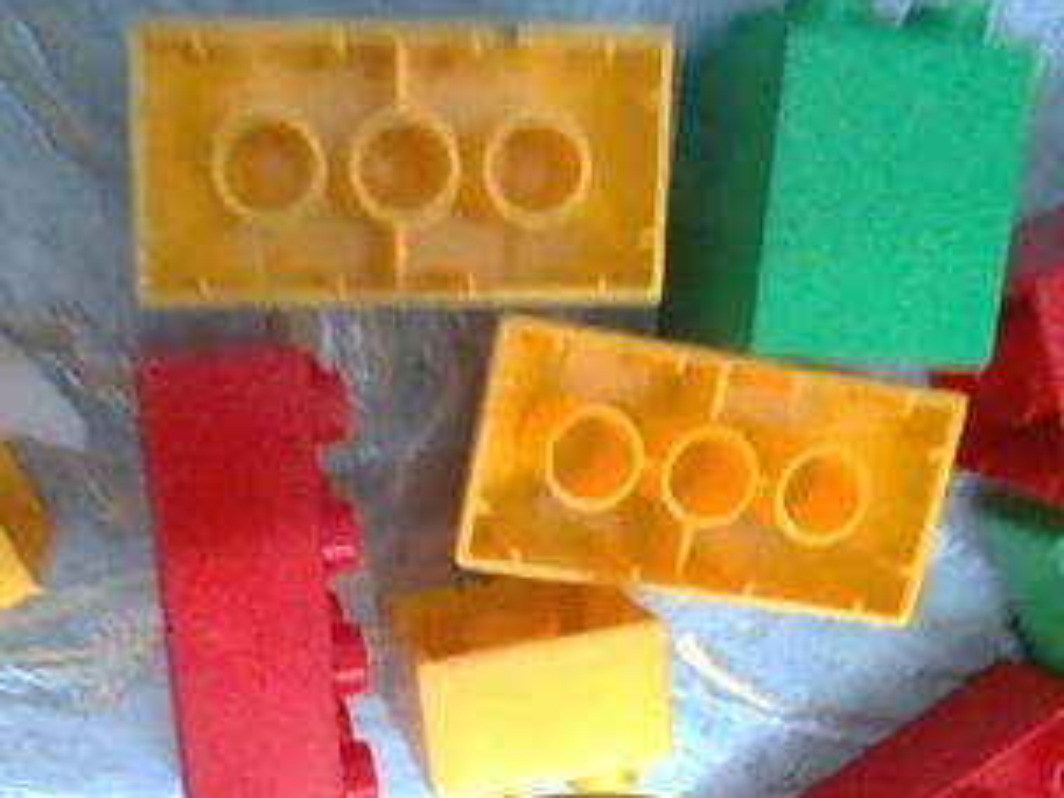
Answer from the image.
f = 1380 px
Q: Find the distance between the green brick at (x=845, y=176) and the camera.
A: In this image, the depth of the green brick at (x=845, y=176) is roughly 160 mm.
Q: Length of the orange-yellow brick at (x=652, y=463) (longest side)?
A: Physically, the orange-yellow brick at (x=652, y=463) is about 63 mm in length.
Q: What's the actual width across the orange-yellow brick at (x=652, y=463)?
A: Width-wise, the orange-yellow brick at (x=652, y=463) comes in at 31 mm.
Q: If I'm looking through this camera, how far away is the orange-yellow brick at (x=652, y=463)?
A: Along the camera's viewing axis, the orange-yellow brick at (x=652, y=463) is 177 mm out.
